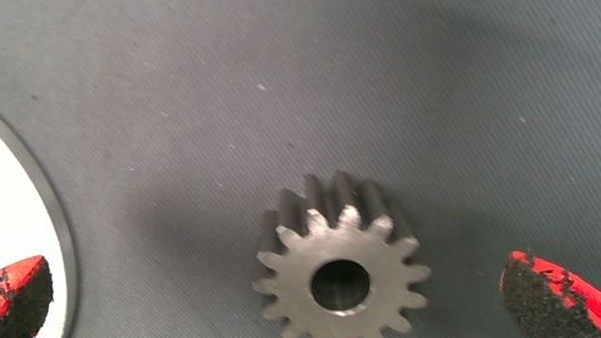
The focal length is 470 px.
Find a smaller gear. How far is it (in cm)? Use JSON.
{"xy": [341, 278], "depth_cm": 12.7}
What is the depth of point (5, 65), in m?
0.128
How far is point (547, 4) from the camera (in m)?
0.113
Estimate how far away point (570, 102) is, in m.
0.119
